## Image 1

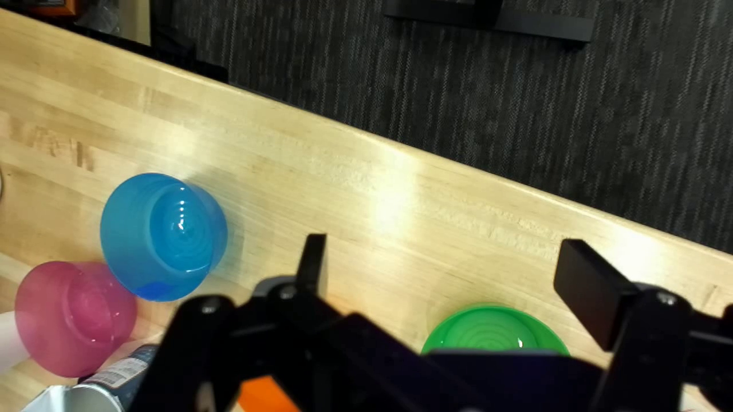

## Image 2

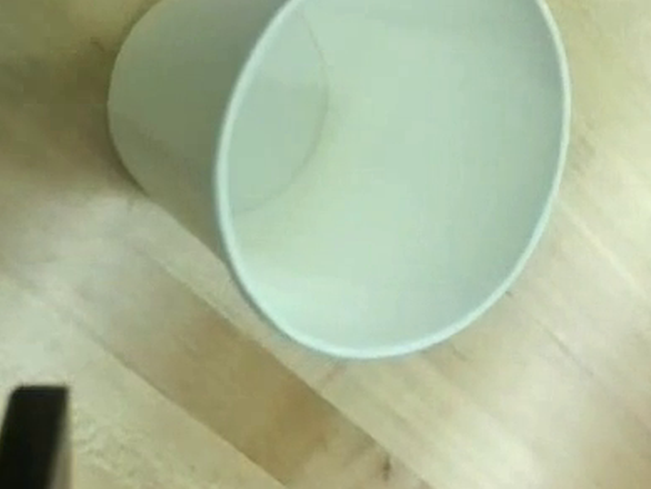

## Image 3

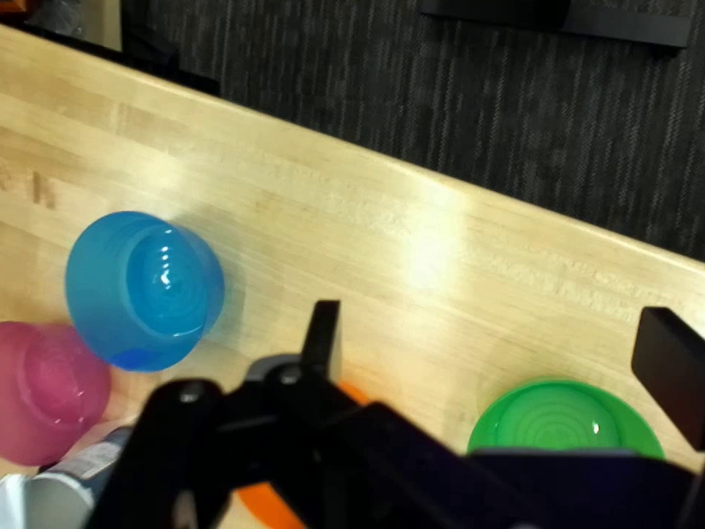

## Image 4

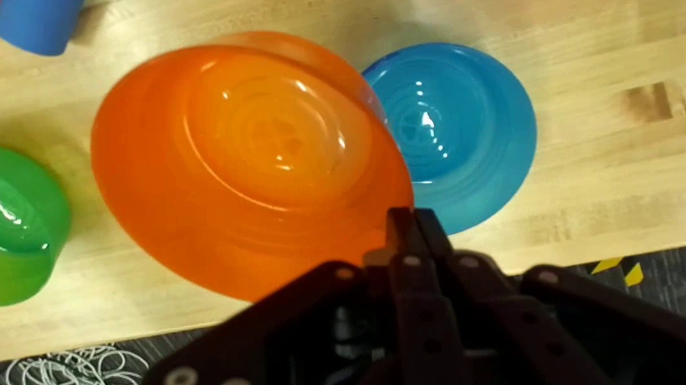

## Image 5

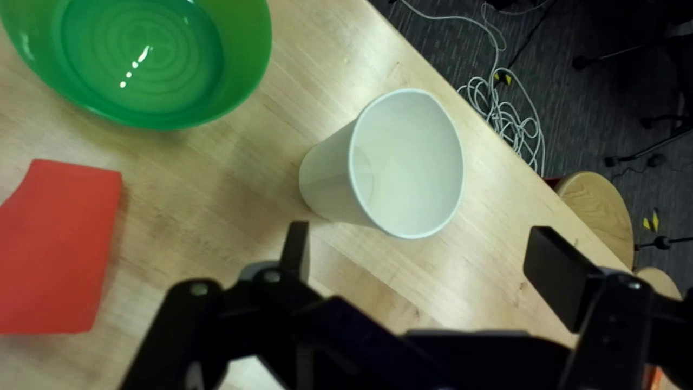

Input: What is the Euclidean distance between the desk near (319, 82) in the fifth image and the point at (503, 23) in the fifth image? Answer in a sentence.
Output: It comes to 206.0 centimetres.
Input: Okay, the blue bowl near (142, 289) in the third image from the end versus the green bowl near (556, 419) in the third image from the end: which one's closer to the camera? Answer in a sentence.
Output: Pretty sure it's the green bowl.
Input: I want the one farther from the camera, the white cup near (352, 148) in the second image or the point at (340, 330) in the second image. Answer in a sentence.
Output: The white cup near (352, 148) in the second image is further away.
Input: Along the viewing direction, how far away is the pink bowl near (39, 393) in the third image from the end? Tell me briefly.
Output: About 48.5 centimetres.
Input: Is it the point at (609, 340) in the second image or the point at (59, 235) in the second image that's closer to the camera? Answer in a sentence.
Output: The nearer one is the point at (59, 235) in the second image.
